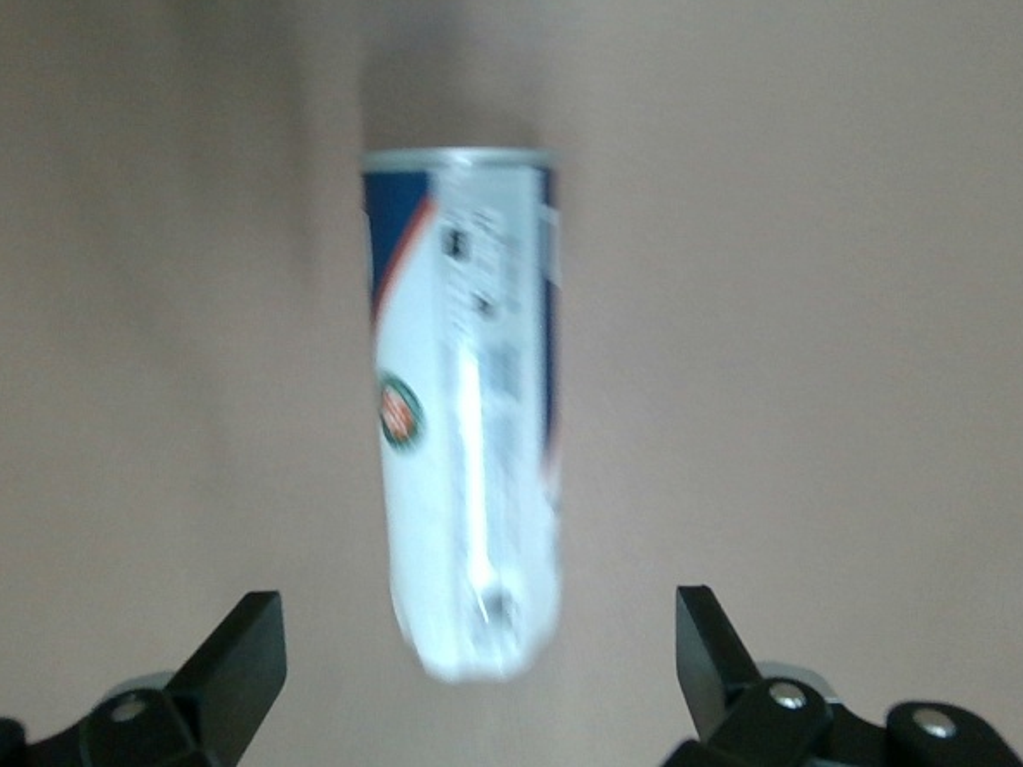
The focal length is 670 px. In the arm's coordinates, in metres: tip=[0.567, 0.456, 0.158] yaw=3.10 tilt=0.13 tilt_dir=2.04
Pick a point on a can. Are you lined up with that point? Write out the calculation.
Can: pixel (466, 404)
Spot straight below the gripper: (478, 469)
Offset right in the image: about -0.004 m
Offset up in the image: about 0.026 m
Image right, in the arm's axes = (cos(yaw), sin(yaw)) = (cos(3.10), sin(3.10)) = (-0.999, 0.042)
Image up, in the arm's axes = (-sin(yaw), cos(yaw)) = (-0.042, -0.999)
Move = offset right * image right + offset up * image up = -0.004 * (-0.999, 0.042) + 0.026 * (-0.042, -0.999) = (0.003, -0.026) m
New position = tip + move = (0.567, 0.456) + (0.003, -0.026) = (0.570, 0.430) m
Distance to move = sqrt(0.003^2 + (-0.026)^2) = 0.026 m
Lined up (within 0.02 m)? 0.026 >= 0.02, so no
